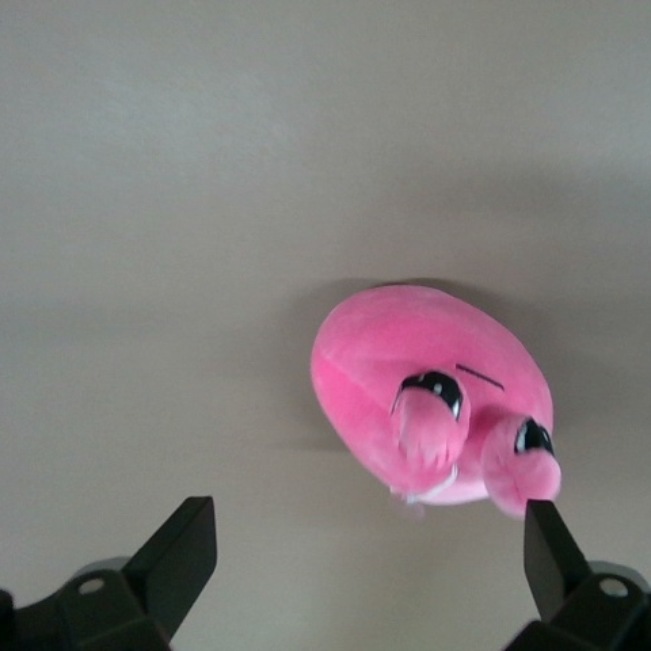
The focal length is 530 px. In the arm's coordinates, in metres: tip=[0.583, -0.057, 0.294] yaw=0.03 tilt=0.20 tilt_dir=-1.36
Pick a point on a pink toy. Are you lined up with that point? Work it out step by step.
Pink toy: pixel (433, 393)
Going straight down, the gripper lands at: (375, 356)
Offset right in the picture ≈ 0.031 m
Offset up in the picture ≈ -0.006 m
Picture right, in the arm's axes = (cos(yaw), sin(yaw)) = (cos(0.03), sin(0.03)) = (1.000, 0.030)
Picture up, in the arm's axes = (-sin(yaw), cos(yaw)) = (-0.030, 1.000)
Move = offset right · picture right + offset up · picture up = 0.031 · (1.000, 0.030) + (-0.006) · (-0.030, 1.000) = (0.031, -0.005) m
Target = tip + move = (0.583, -0.057) + (0.031, -0.005) = (0.614, -0.062) m
Length of the move = √(0.031² + (-0.005)²) = 0.031 m
Lined up (within 0.02 m)? 0.031 ≥ 0.02, so no
